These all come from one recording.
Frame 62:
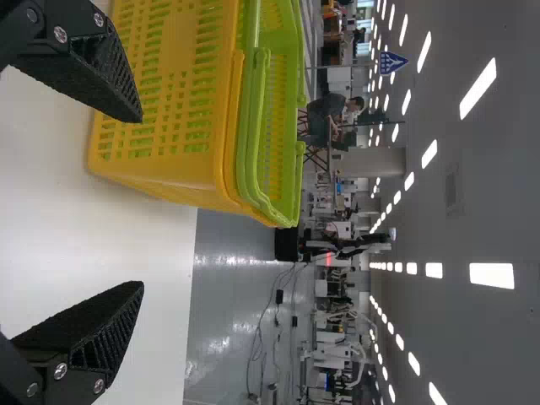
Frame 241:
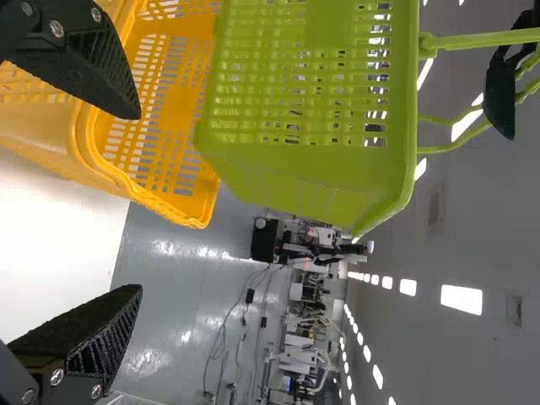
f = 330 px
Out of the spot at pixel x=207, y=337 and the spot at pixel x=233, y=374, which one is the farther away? spot at pixel x=233, y=374
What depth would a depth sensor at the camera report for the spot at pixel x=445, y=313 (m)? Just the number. 4.40
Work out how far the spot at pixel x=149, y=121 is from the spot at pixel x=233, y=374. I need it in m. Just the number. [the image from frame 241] 4.64
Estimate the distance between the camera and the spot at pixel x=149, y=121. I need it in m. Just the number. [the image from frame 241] 0.50
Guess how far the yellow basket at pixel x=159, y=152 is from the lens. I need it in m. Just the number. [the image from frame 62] 0.34
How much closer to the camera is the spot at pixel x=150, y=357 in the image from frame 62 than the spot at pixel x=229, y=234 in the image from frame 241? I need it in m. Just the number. 3.01
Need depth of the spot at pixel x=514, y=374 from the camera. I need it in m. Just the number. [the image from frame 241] 2.82
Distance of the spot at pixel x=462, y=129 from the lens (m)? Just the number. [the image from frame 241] 4.51
